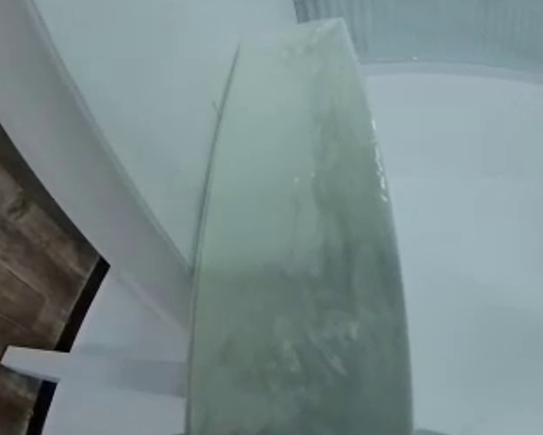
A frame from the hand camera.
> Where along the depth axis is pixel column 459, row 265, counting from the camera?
17.2 in
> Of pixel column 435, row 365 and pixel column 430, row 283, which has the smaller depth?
pixel column 435, row 365
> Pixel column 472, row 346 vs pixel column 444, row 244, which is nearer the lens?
pixel column 472, row 346
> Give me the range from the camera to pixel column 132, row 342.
19.7 in
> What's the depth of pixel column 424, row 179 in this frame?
25.4 in
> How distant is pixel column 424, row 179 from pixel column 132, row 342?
31.7 in
